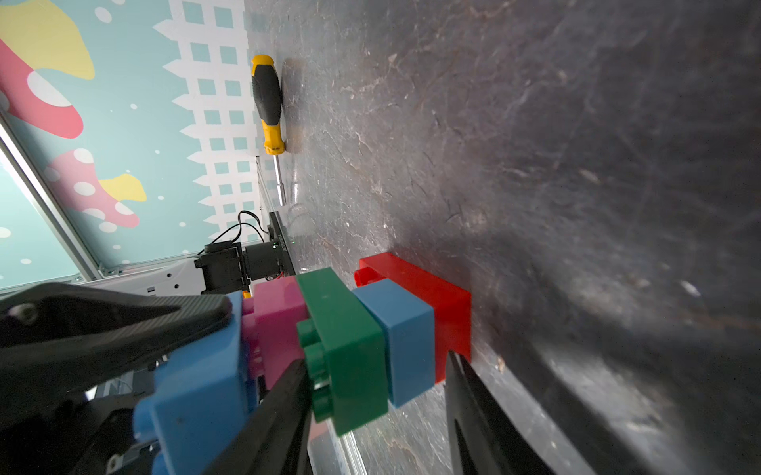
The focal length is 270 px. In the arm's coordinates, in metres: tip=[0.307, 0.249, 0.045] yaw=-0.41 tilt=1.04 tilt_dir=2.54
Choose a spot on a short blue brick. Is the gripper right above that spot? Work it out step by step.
Short blue brick: pixel (400, 312)
Where the gripper would land: (376, 381)
Error right in the picture ≈ -0.001 m
Error up in the picture ≈ 0.022 m
Picture right, in the arm's axes = (cos(yaw), sin(yaw)) = (cos(-0.41), sin(-0.41)) = (0.917, -0.399)
Picture up, in the arm's axes = (-sin(yaw), cos(yaw)) = (0.399, 0.917)
Move = error right × picture right + error up × picture up = -0.001 × (0.917, -0.399) + 0.022 × (0.399, 0.917) = (0.008, 0.021) m
New position = tip + move = (0.307, 0.249) + (0.008, 0.021) = (0.315, 0.270) m
Distance to move = √(0.008² + 0.021²) = 0.022 m
Lined up (within 0.02 m)? 0.022 ≥ 0.02, so no
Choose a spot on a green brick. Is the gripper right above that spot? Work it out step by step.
Green brick: pixel (342, 342)
Where the gripper would land: (376, 381)
Error right in the picture ≈ 0.001 m
Error up in the picture ≈ 0.021 m
Picture right, in the arm's axes = (cos(yaw), sin(yaw)) = (cos(-0.41), sin(-0.41)) = (0.917, -0.399)
Picture up, in the arm's axes = (-sin(yaw), cos(yaw)) = (0.399, 0.917)
Move = error right × picture right + error up × picture up = 0.001 × (0.917, -0.399) + 0.021 × (0.399, 0.917) = (0.009, 0.019) m
New position = tip + move = (0.307, 0.249) + (0.009, 0.019) = (0.316, 0.268) m
Distance to move = √(0.009² + 0.019²) = 0.021 m
Lined up (within 0.02 m)? 0.021 ≥ 0.02, so no
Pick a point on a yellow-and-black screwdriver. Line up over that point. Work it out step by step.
Yellow-and-black screwdriver: pixel (268, 94)
Where the gripper would land: (376, 381)
Error right in the picture ≈ -0.297 m
Error up in the picture ≈ 0.127 m
Picture right, in the arm's axes = (cos(yaw), sin(yaw)) = (cos(-0.41), sin(-0.41)) = (0.917, -0.399)
Picture up, in the arm's axes = (-sin(yaw), cos(yaw)) = (0.399, 0.917)
Move = error right × picture right + error up × picture up = -0.297 × (0.917, -0.399) + 0.127 × (0.399, 0.917) = (-0.222, 0.235) m
New position = tip + move = (0.307, 0.249) + (-0.222, 0.235) = (0.085, 0.484) m
Distance to move = √((-0.222)² + 0.235²) = 0.323 m
Lined up to begin with (within 0.02 m)? 0.323 ≥ 0.02, so no
